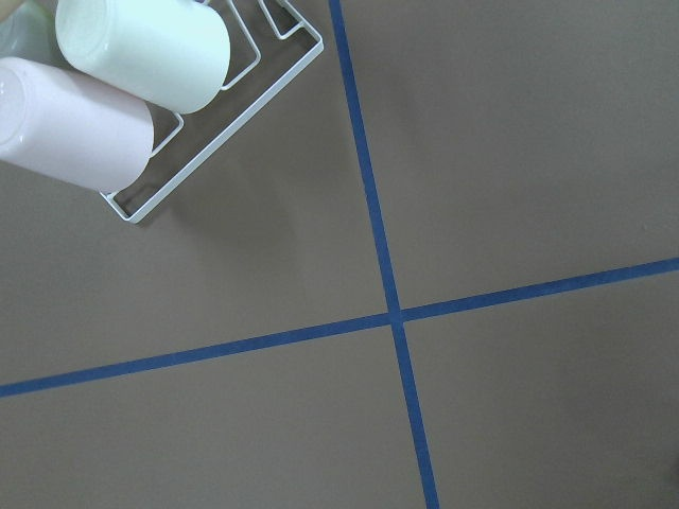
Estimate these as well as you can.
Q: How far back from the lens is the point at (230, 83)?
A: Estimated at 42.8cm.
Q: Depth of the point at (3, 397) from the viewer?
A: 42.2cm from the camera.
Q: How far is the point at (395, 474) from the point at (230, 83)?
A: ~35.3cm
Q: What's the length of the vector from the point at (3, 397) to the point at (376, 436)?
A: 32.0cm or so.
